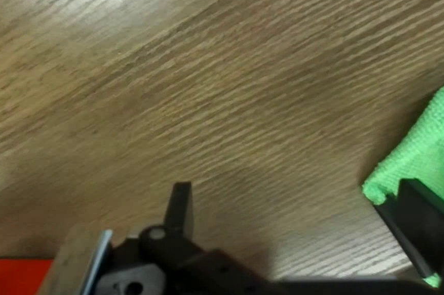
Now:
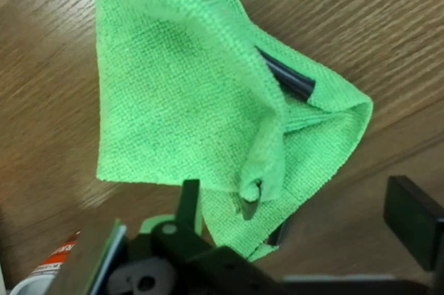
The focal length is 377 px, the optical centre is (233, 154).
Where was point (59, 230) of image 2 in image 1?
hidden
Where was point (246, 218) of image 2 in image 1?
hidden
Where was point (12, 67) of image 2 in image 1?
[163, 106]
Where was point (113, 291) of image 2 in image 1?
on the gripper
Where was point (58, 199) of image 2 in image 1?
hidden
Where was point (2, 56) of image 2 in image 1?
[153, 93]
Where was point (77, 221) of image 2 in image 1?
hidden
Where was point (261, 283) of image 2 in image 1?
on the gripper
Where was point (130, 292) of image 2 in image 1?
on the gripper
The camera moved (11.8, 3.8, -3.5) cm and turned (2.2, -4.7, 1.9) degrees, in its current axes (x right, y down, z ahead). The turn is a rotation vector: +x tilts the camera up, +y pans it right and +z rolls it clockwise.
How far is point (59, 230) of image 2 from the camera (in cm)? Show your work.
Match in image 1: hidden, so can't triangulate
Estimated depth ≈ 27.0 cm
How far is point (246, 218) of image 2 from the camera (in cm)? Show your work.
Match in image 1: hidden, so can't triangulate
Estimated depth ≈ 22.6 cm
